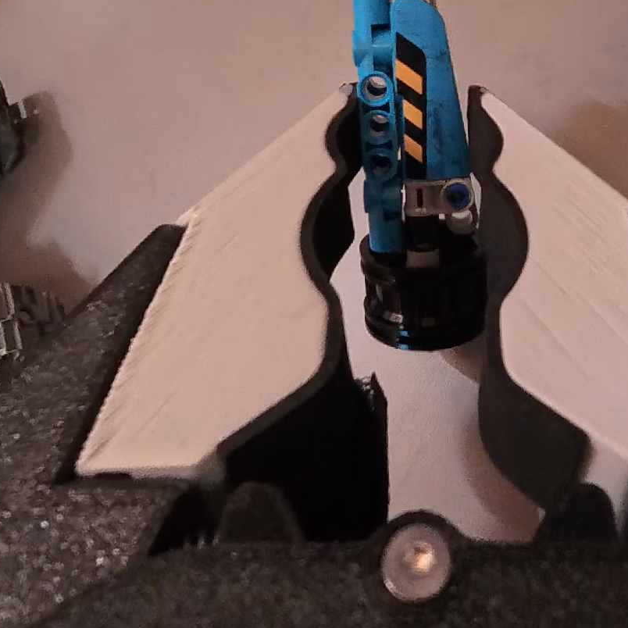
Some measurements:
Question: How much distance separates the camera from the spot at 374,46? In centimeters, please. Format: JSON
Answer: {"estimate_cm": 11.7}

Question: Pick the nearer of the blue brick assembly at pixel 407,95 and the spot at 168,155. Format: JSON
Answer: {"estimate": "blue brick assembly at pixel 407,95"}

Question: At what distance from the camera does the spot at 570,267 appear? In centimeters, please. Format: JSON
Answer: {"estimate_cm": 8.3}

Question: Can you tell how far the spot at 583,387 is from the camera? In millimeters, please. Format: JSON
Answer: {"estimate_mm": 70}

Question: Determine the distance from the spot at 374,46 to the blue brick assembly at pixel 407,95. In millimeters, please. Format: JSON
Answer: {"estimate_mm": 12}

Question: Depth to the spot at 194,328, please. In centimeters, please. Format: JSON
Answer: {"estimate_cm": 8.4}

